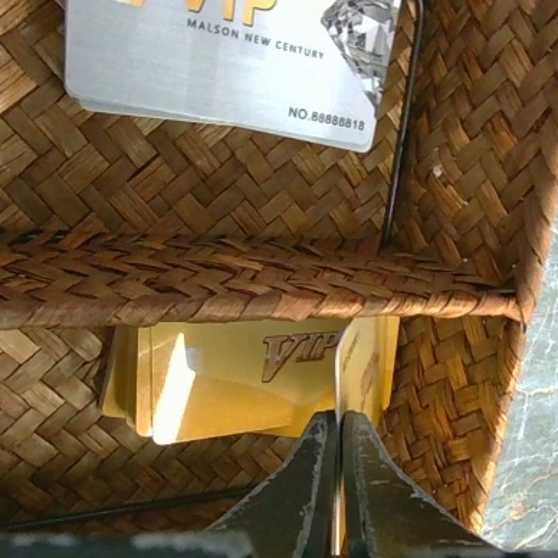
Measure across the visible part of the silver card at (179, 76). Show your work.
True span ≈ 8.8 cm
Opposite edges: (63, 76), (386, 76)
Span in pixels = 386 − 63 = 323 px
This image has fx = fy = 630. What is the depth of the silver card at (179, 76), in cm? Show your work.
Distance from the camera = focal length × true span / span in pixels = 630 × 8.8 / 323 = 17.2 cm
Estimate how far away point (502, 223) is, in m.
0.177
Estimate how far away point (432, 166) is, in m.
0.199
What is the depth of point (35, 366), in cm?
18.7
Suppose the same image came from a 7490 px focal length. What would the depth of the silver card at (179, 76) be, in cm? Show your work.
Distance from the camera = focal length × true span / span in pixels = 7490 × 8.8 / 323 = 204.1 cm
